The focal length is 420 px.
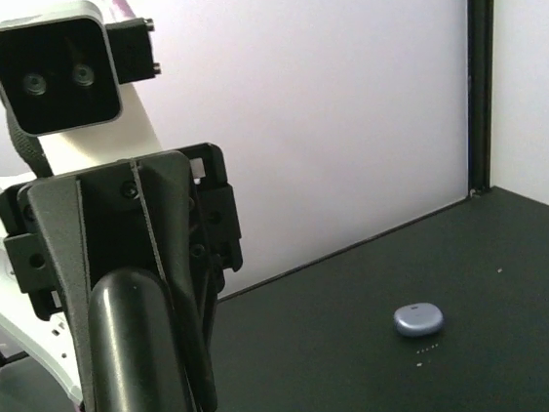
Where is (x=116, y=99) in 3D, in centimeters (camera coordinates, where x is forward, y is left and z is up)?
(16.2, 6.3, 4.3)

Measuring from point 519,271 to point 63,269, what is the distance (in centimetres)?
69.4

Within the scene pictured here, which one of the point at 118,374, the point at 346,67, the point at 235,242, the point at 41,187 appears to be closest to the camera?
the point at 118,374

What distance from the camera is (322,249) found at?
2.811ft

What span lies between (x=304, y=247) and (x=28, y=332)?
0.539 metres

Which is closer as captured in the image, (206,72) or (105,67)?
(105,67)

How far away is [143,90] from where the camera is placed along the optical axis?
0.628m

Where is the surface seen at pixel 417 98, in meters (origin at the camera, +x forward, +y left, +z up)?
(0.835, -0.264, 0.201)

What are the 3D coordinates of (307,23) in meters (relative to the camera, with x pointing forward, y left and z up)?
(0.704, -0.052, 0.295)

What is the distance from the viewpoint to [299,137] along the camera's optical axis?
0.762m

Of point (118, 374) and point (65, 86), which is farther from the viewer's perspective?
point (65, 86)

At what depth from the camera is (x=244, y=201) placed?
2.479ft

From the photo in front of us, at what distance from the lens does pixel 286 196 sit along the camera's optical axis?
0.787m

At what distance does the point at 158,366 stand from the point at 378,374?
50.0cm

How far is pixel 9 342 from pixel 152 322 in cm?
74.5

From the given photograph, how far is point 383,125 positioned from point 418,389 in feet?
1.566

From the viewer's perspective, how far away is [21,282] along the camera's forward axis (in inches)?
6.60

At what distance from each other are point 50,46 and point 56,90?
1.6 centimetres

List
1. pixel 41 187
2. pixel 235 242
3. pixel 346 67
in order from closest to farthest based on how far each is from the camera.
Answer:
pixel 41 187, pixel 235 242, pixel 346 67

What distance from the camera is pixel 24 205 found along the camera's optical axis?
0.510 ft

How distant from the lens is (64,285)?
5.26 inches

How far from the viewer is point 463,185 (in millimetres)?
953

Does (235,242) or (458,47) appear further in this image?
(458,47)
